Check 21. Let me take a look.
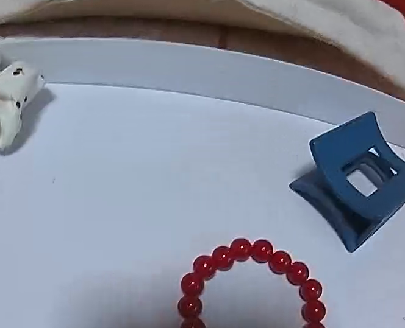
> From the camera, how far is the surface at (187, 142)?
20.4 cm
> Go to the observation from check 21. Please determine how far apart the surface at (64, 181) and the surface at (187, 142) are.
6.8 cm
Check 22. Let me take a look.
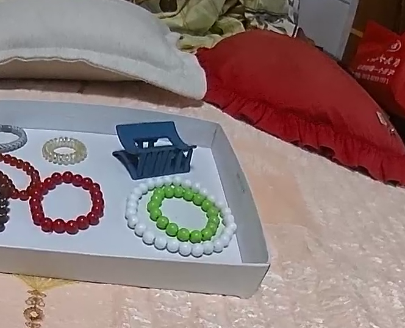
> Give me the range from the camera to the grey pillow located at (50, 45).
43.5 cm
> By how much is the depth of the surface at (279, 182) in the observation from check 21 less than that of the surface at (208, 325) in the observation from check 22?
3.1 cm
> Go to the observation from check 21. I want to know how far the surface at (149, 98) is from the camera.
22.9 cm
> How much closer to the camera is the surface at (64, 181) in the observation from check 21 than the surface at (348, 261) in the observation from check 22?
14.8 cm
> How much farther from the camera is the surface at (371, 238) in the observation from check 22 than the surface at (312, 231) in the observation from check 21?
19.8 cm
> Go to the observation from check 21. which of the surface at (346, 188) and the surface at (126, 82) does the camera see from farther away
the surface at (126, 82)
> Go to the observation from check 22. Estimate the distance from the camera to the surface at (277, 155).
45.8 cm
